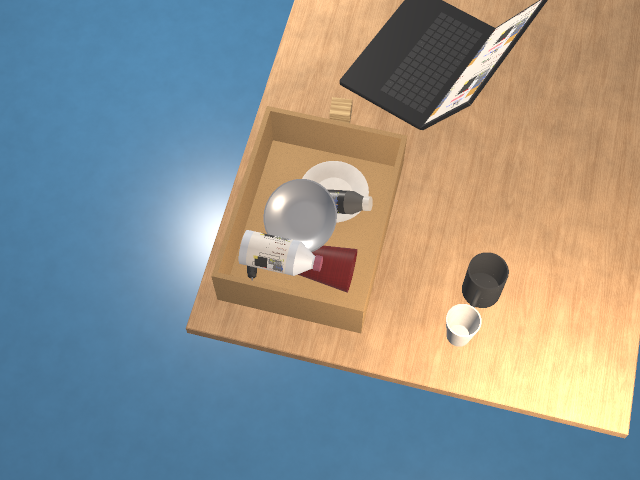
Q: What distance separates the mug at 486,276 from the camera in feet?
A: 6.6 feet.
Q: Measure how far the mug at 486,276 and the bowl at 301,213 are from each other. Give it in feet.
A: 1.3 feet.
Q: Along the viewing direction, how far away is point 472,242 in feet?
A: 6.7 feet.
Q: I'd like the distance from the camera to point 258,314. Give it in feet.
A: 6.5 feet.
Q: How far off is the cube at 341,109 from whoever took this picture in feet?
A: 7.0 feet.
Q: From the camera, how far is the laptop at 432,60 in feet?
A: 7.3 feet.
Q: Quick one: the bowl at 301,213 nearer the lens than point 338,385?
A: Yes.
